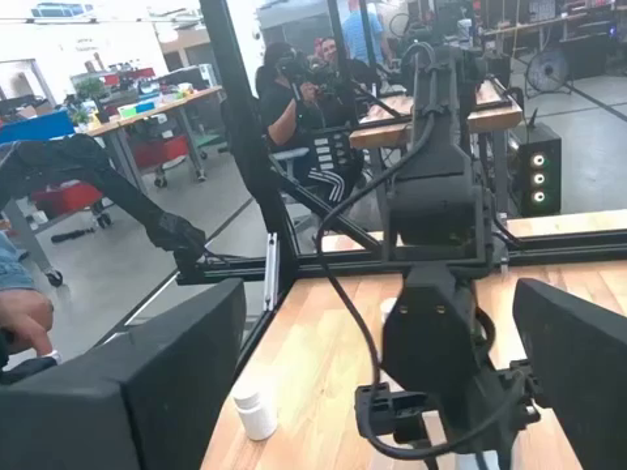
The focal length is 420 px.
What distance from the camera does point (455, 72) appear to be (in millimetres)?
383

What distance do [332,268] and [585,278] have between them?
1.491ft

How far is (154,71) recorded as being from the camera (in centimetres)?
537.1

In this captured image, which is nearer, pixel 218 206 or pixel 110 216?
pixel 218 206

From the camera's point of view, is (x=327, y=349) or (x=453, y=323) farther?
(x=327, y=349)

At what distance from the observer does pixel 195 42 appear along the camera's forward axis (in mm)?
5516

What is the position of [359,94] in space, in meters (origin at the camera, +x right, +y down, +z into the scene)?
(0.253, -0.756, 2.257)

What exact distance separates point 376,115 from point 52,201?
2931 millimetres

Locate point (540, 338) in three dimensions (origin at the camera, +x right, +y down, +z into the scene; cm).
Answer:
(5.3, 2.4, 9.5)

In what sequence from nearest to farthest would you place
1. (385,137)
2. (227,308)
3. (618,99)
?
(227,308), (385,137), (618,99)

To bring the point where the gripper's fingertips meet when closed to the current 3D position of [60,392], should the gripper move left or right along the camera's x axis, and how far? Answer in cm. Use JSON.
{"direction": "left", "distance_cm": 4.7}

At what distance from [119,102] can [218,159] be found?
1.89 metres

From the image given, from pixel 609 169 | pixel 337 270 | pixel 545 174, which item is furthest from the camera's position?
pixel 609 169

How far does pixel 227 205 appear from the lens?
4352 mm

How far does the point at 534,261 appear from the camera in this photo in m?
0.72

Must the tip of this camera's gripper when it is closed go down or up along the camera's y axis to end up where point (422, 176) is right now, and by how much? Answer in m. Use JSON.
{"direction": "up", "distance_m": 0.063}

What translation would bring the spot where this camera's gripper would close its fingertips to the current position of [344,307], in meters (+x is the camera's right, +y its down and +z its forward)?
(0.038, 0.111, 0.646)

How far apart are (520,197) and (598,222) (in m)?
2.03

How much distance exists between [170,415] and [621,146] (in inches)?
158.50

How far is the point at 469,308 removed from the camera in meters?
0.27

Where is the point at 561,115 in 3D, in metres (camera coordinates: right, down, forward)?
(2.593, -1.251, 4.212)

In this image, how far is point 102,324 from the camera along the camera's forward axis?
2.80 meters

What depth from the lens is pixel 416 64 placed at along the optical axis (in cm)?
39.5

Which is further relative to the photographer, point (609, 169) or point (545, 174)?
point (609, 169)

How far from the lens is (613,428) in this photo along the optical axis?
72mm

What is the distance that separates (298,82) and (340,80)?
0.24m

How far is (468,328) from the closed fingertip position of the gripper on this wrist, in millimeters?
173
